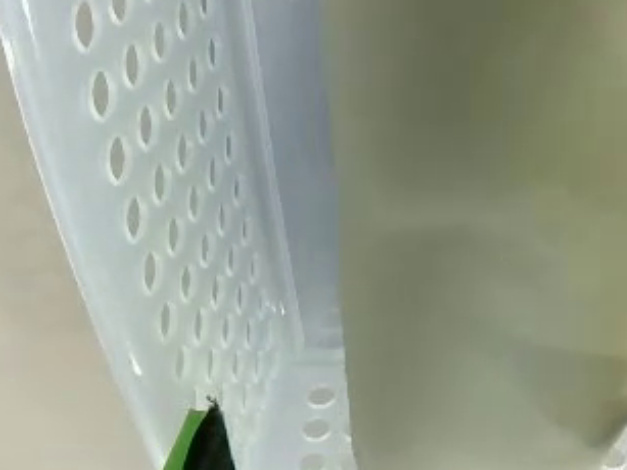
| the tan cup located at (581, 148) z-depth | 0.085 metres |
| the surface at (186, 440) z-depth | 0.136 metres |
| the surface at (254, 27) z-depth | 0.173 metres |
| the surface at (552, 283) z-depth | 0.102 metres |
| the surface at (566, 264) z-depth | 0.099 metres |
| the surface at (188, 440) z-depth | 0.136 metres |
